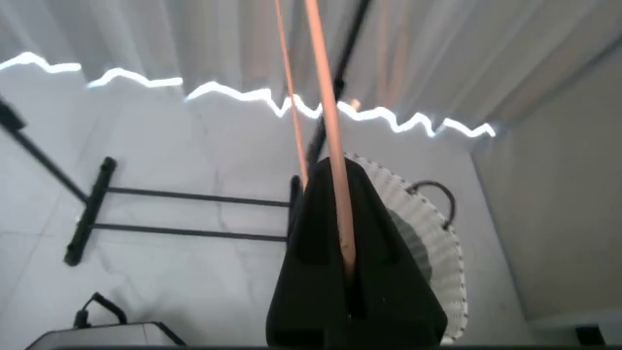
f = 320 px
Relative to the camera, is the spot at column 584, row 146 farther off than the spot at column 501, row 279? no
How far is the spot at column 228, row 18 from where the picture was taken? Estimated at 1.16 m.
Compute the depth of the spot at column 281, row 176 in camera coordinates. Maybe 1.31 m.
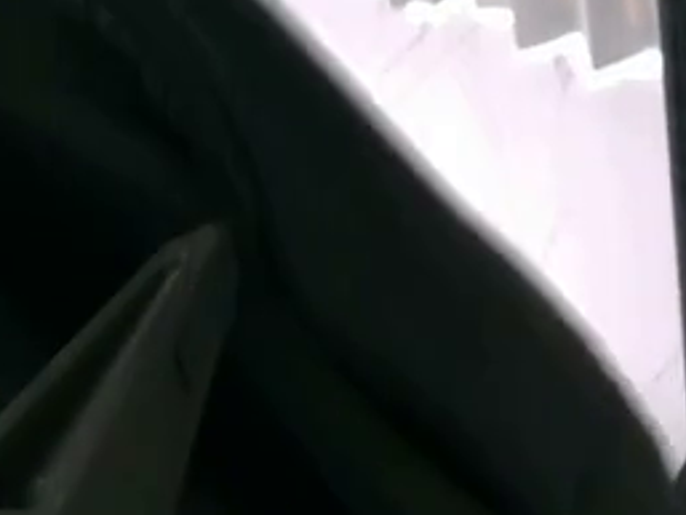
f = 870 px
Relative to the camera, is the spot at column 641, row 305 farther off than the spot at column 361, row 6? no
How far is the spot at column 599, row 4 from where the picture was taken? Estimated at 1.48 m.
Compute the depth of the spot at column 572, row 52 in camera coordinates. Maybe 1.62 m.
